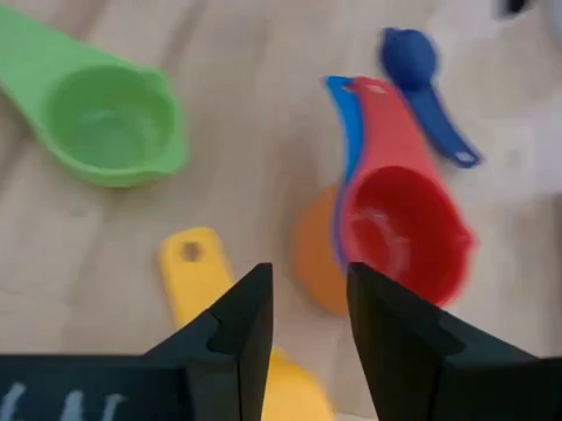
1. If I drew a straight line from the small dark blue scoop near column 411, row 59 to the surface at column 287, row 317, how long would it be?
About 8.6 inches apart.
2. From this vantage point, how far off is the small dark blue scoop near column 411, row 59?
Looks like 11.6 inches.
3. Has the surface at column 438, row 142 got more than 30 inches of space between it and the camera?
no
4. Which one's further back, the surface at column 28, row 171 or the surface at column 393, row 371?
That would be the surface at column 28, row 171.
